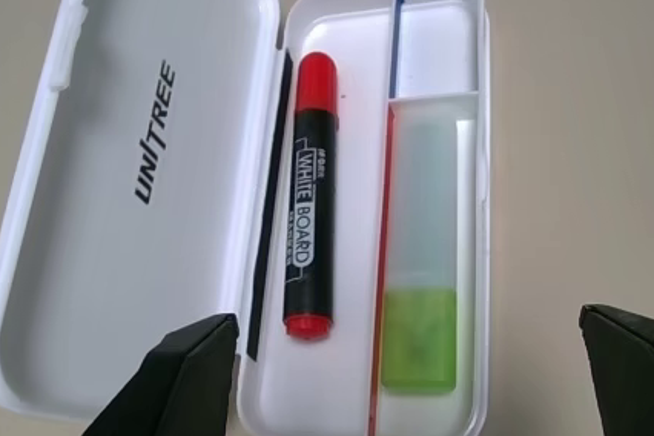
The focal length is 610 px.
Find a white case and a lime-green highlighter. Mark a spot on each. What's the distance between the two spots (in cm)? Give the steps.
White case: at (103, 269), depth ≈ 18.1 cm
Lime-green highlighter: at (419, 267), depth ≈ 21.8 cm
Gap in the image plane ≈ 9.8 cm
Depth gap = 21.8 - 18.1 = 3.7 cm
Straight-line distance = √(gap in the image plane² + depth gap²) = √(9.8² + 3.7²) = 10.5 cm
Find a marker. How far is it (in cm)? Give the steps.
Location: (307, 310)
Opposite edges: (290, 196), (333, 197)
Size in the image = √((333 - 290)² + (197 - 196)²) = 43 px
Actual size ≈ 1.6 cm
Distance = focal length × actual size / size in the image = 610 × 1.6 / 43 = 22.7 cm
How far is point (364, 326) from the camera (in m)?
0.221
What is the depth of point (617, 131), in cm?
22.7
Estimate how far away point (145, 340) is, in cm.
19.4
